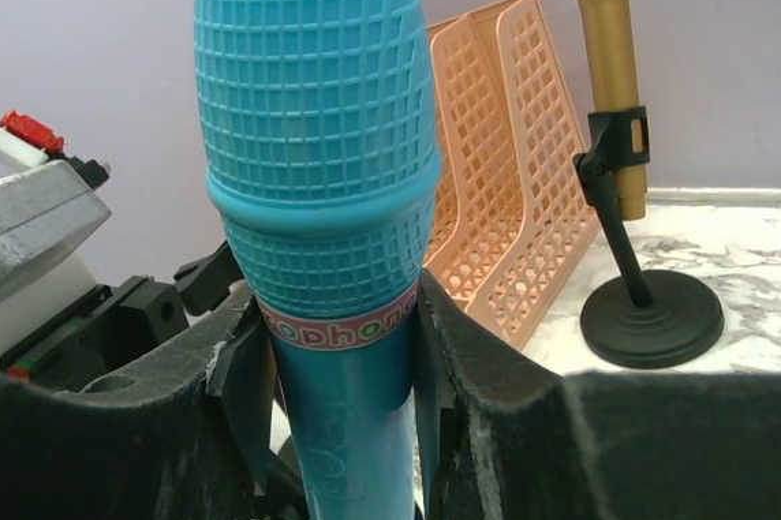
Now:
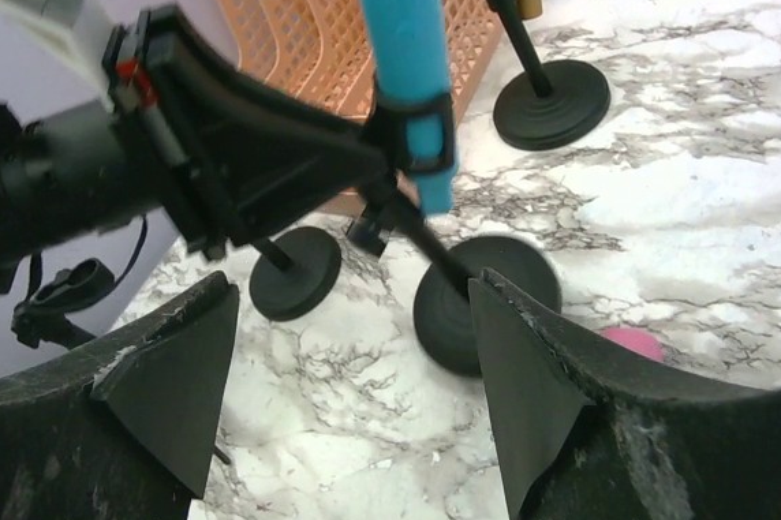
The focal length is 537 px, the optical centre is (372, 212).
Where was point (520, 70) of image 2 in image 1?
[616, 274]
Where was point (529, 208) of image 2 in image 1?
hidden
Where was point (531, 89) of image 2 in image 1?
[627, 296]
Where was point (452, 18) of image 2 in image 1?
[544, 210]
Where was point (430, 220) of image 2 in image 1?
hidden
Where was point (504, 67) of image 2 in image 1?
[596, 269]
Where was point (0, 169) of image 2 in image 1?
moved
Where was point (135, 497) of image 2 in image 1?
on the gripper
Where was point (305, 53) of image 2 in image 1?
hidden
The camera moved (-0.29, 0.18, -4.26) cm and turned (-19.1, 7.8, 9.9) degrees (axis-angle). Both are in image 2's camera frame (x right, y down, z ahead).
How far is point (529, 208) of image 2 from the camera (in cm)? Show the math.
Same point in image 1: hidden, so can't triangulate
Estimated depth ≈ 47.7 cm
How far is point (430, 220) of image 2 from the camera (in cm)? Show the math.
Same point in image 1: hidden, so can't triangulate
Estimated depth ≈ 52.6 cm
